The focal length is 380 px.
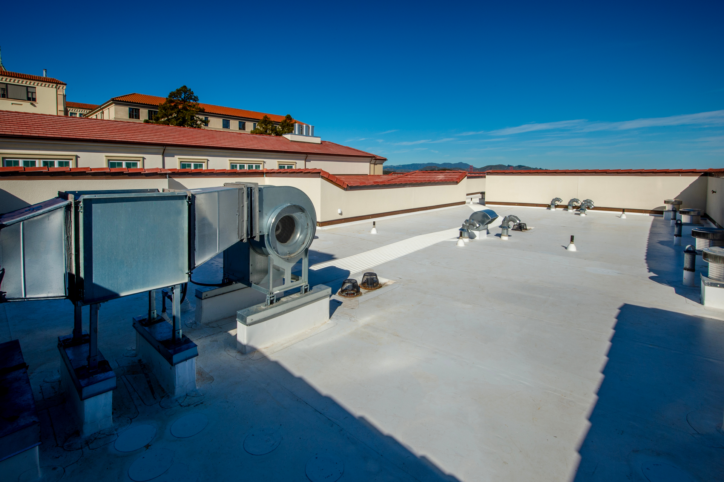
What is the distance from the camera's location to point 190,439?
4.00 m

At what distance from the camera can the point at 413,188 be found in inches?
997

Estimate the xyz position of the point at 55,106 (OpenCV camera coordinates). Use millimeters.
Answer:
(-36017, -15822, 44188)

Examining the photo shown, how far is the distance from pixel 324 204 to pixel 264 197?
40.8 ft

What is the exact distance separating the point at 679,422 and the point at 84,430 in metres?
6.58

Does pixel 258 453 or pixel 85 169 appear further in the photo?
pixel 85 169

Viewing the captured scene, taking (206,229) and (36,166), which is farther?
(36,166)

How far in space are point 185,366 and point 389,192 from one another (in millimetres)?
19201

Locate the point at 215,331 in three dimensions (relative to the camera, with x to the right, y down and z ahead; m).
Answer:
(-2.61, 1.61, 6.70)

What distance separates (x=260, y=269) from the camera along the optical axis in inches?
256

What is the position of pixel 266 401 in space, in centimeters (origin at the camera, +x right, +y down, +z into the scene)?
(-119, 199, 466)

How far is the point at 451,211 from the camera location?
2720cm

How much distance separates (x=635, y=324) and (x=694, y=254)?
394 cm

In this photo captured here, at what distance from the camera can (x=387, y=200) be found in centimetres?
2281

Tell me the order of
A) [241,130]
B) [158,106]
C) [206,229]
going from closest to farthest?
[206,229], [158,106], [241,130]

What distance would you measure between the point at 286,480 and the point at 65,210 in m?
3.38

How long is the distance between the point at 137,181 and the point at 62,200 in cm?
1003

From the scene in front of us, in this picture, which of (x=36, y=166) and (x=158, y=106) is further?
(x=158, y=106)

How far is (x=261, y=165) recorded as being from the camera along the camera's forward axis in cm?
2384

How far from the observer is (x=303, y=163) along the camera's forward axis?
27219 millimetres

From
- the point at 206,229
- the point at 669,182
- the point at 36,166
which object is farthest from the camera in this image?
the point at 669,182

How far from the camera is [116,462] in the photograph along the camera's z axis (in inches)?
144

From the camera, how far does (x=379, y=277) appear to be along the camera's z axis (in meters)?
10.2
